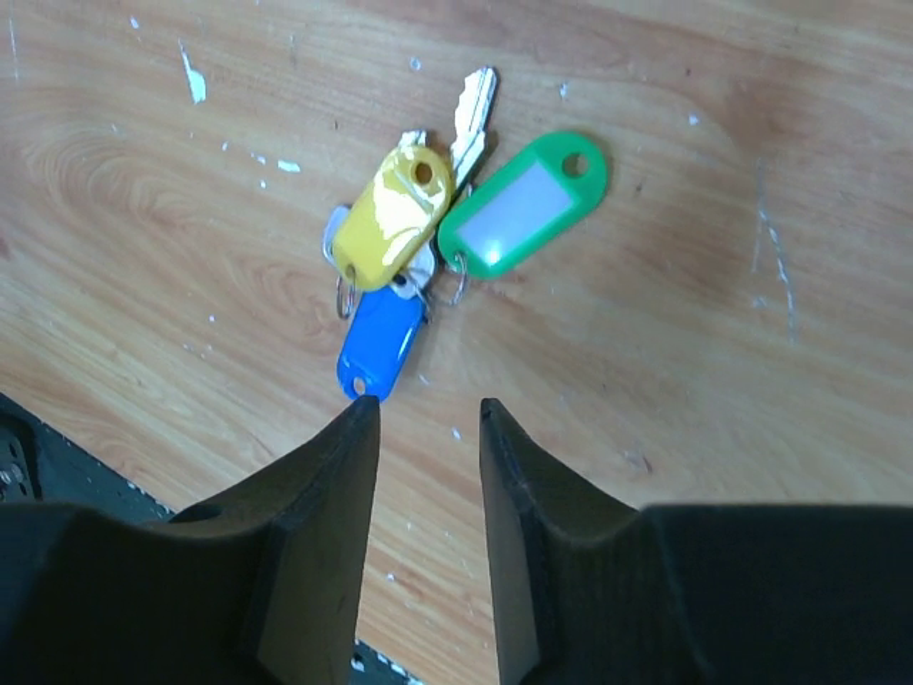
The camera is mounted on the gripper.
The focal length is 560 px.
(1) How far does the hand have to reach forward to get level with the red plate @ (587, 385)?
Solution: I'd need a view that shows the red plate, and this one doesn't.
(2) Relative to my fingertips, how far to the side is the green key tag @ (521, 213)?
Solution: 2.3 centimeters to the right
